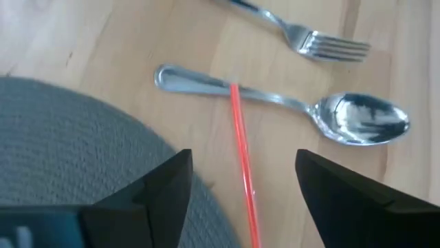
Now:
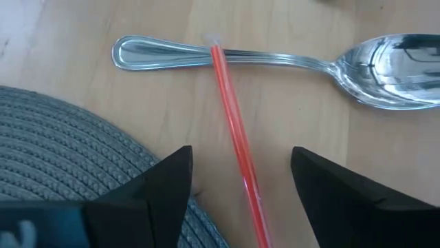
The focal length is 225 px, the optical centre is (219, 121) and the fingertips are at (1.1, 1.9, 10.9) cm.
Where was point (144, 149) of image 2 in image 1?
[172, 150]
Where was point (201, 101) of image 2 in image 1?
[217, 121]
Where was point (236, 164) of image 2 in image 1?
[240, 168]
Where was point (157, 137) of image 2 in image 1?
[183, 142]
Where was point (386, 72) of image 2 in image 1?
[343, 118]
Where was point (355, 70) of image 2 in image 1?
[325, 114]
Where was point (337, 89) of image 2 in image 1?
[312, 125]
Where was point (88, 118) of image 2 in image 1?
[133, 122]
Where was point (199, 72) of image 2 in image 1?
[217, 99]
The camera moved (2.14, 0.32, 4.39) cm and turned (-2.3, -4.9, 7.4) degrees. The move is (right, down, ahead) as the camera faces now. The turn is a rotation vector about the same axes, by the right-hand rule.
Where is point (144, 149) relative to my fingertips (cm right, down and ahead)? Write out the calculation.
Same point in image 1: (172, 150)
Lens distortion: small
With the camera's turn undone = (172, 150) rotated by (2.3, 4.9, -7.4) degrees = (195, 145)
Parallax in x = 195 - 144 = 51 px
Pixels from centre = 195 - 219 = -24 px
Depth = (focal length * move right - pixels from centre * move ahead) / parallax = (225 * 2.14 - (-24) * 4.39) / 51 = (481.5 - (-105.36)) / 51 = 586.86 / 51 = 11.5 cm
Right of the camera = (x - centre x) * depth / focal length = (144 - 219) * 11.5 / 225 = -3.8 cm
Down from the camera = (y - centre y) * depth / focal length = (149 - 121) * 11.5 / 225 = 1.4 cm
Offset = (right, down, depth) - fingertips = (-3.8, 1.4, 11.5) - (1.1, 1.9, 10.9) = (-4.9, -0.5, 0.6) cm
Would closing now pinch that exact spot? maybe
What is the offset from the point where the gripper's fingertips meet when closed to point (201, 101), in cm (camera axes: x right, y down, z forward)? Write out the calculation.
Same point in image 1: (217, 121)
Lens distortion: small
With the camera's turn undone = (217, 121) rotated by (2.3, 4.9, -7.4) degrees = (236, 111)
Parallax in x = 236 - 201 = 35 px
Pixels from centre = 236 - 219 = 17 px
Depth = (focal length * move right - pixels from centre * move ahead) / parallax = (225 * 2.14 - 17 * 4.39) / 35 = (481.5 - 74.63) / 35 = 406.87 / 35 = 11.6 cm
Right of the camera = (x - centre x) * depth / focal length = (201 - 219) * 11.6 / 225 = -0.9 cm
Down from the camera = (y - centre y) * depth / focal length = (101 - 121) * 11.6 / 225 = -1.0 cm
Offset = (right, down, depth) - fingertips = (-0.9, -1.0, 11.6) - (1.1, 1.9, 10.9) = (-2.0, -2.9, 0.7) cm
Would closing now pinch that exact spot? no
